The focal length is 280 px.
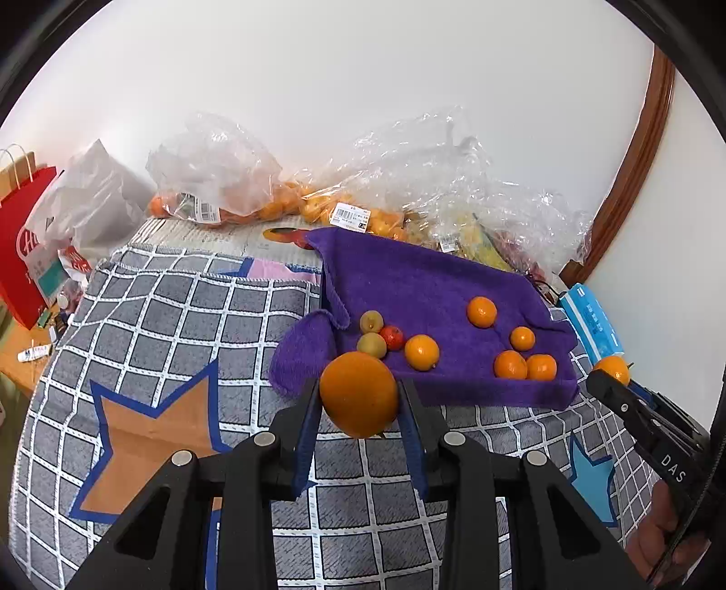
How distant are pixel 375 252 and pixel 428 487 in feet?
1.05

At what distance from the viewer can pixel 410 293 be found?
1.129 ft

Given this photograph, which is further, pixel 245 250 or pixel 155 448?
pixel 245 250

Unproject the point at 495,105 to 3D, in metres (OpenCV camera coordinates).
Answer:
(0.244, -0.370, 0.344)

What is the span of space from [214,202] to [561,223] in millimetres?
499

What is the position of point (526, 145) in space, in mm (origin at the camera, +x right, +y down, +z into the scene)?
(330, -331, 395)

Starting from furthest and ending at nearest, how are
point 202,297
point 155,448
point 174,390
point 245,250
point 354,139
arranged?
point 354,139, point 245,250, point 202,297, point 174,390, point 155,448

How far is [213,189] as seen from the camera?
0.23 metres

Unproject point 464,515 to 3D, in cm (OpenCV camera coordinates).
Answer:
(2.3, 4.3, 4.6)

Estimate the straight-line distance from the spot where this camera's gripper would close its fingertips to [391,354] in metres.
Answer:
0.14

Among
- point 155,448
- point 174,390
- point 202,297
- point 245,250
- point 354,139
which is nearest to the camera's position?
point 155,448

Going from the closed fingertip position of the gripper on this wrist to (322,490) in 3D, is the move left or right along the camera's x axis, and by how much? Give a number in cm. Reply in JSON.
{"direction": "left", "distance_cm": 2.4}

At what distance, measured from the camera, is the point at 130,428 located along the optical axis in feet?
0.49

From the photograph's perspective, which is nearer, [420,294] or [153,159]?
[153,159]

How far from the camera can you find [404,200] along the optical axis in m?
0.41

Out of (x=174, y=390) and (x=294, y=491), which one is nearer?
(x=294, y=491)

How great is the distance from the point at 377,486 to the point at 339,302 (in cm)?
16.1

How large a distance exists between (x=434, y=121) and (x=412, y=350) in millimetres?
309

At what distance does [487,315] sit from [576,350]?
0.22 metres

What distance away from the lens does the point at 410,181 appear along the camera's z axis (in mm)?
400

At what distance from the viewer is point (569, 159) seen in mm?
403

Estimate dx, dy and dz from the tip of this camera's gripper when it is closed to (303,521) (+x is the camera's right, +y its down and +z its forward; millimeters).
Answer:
(-36, 102, 15)

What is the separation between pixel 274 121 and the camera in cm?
35.7

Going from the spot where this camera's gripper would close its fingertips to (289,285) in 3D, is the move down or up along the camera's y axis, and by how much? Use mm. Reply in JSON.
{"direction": "up", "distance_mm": 67}

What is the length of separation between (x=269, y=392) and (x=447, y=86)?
0.50 m

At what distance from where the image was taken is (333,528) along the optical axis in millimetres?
146

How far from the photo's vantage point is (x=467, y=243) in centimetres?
41.7
